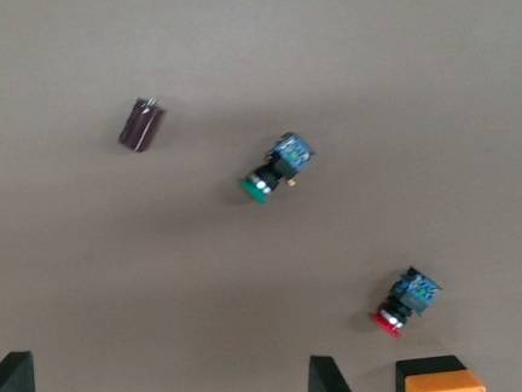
Estimate the camera's range to the small dark block at (139, 124). Report lengths in meters. Answer in a sentence.
Along the camera's viewing axis, the small dark block at (139, 124) is 0.49 metres out.
How far into the scene is the red button at (404, 304), counting from the camera (meters)? Answer in a sentence.
Along the camera's viewing axis, the red button at (404, 304) is 0.53 metres out.
What is the true 3D distance from the red button at (404, 304) to the small dark block at (139, 124) (meters)? Answer in a sentence.
As the crow flies, the red button at (404, 304) to the small dark block at (139, 124) is 0.36 metres.
What's the grasp width for the small dark block at (139, 124) (meters)? Answer in a sentence.
A gripper closing on the small dark block at (139, 124) needs an opening of about 0.03 metres.
Sanity check: how long is the small dark block at (139, 124) really (meters)? Answer in a sentence.
From one end to the other, the small dark block at (139, 124) is roughly 0.06 metres.
what depth is the green button at (276, 167) at
Report lengths in meters. Answer in a sentence.
In this image, the depth of the green button at (276, 167) is roughly 0.50 metres.
